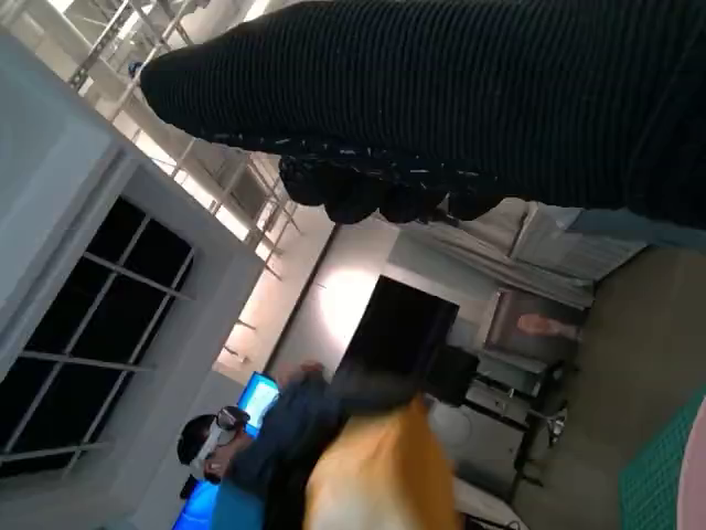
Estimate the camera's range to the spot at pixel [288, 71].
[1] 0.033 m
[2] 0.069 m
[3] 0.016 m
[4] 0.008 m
2
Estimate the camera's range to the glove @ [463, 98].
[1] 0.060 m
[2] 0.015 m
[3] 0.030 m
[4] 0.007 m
1
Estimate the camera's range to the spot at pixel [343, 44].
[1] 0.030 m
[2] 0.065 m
2
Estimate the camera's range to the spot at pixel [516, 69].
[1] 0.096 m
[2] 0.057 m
2
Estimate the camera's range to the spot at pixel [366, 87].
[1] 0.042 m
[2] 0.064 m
2
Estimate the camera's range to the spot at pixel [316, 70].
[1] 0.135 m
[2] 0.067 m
2
